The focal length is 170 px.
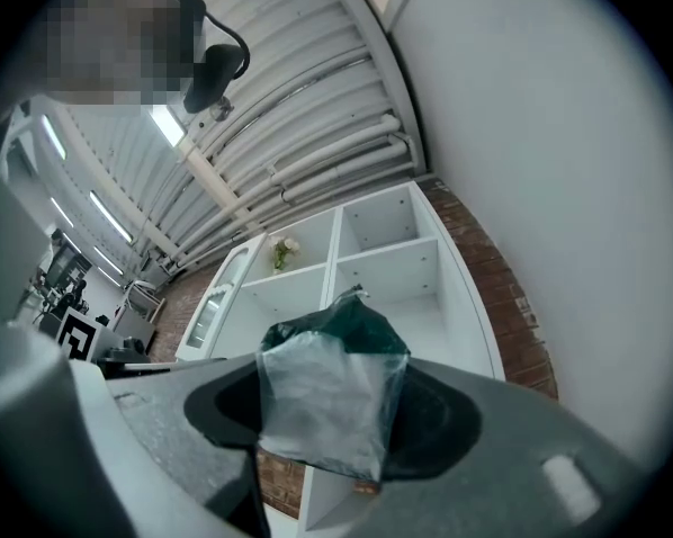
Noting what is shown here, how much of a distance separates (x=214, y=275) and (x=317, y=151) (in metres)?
1.761

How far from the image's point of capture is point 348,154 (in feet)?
3.767

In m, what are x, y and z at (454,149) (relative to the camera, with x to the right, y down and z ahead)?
(0.630, -0.633, 0.689)

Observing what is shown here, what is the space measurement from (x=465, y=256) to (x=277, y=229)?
1.593 metres

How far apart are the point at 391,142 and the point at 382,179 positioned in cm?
30.5

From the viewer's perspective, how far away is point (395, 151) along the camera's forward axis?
3.119 ft

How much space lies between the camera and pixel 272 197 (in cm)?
136.4

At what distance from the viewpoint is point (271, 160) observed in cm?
144.8

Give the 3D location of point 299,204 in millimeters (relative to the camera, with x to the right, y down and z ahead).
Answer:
(-316, -563, 1400)

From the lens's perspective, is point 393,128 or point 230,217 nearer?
point 393,128

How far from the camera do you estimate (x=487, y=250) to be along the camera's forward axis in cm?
58.7

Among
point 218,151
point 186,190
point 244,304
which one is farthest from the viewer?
point 186,190

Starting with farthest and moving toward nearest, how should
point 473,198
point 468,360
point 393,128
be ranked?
point 393,128 > point 473,198 > point 468,360

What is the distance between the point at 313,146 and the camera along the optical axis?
1346mm

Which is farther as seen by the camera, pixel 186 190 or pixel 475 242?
pixel 186 190

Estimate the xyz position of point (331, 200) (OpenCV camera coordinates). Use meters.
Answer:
(-0.041, -0.582, 1.389)

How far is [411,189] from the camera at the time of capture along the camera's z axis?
53.9cm

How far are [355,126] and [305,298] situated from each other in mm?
1461

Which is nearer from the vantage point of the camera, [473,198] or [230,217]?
[473,198]

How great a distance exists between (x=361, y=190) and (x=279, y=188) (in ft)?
2.295

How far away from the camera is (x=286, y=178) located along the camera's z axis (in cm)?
119.4

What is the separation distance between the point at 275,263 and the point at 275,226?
105.3 cm

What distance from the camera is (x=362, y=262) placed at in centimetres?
43.7
